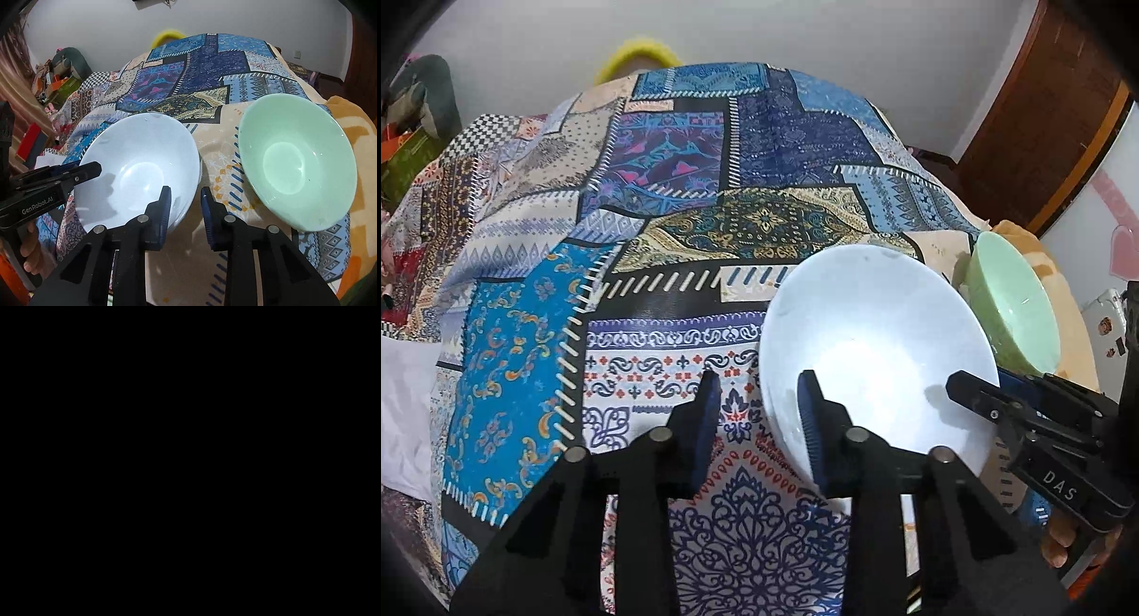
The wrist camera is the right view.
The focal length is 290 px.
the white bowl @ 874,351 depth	167 millimeters
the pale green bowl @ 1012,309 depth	217 millimeters
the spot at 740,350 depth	160 millimeters
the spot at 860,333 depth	165 millimeters
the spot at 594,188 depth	280 millimeters
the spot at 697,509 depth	121 millimeters
